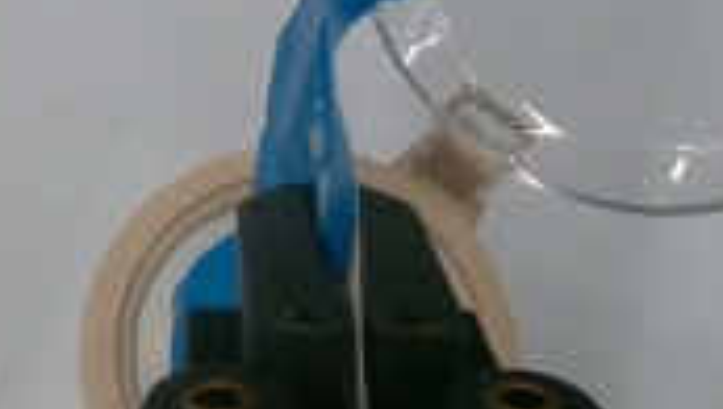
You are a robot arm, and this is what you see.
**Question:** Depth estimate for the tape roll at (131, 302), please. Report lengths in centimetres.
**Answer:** ~15.7 centimetres.

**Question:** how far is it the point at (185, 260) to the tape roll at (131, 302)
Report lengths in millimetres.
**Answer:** ~15 millimetres.

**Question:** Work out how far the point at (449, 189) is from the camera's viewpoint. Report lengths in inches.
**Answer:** ~7.1 inches.

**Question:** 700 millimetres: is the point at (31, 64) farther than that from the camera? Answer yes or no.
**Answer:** No.

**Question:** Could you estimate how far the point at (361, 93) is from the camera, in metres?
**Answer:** ~0.289 metres.

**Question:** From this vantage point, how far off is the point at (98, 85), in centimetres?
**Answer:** ~27.1 centimetres.

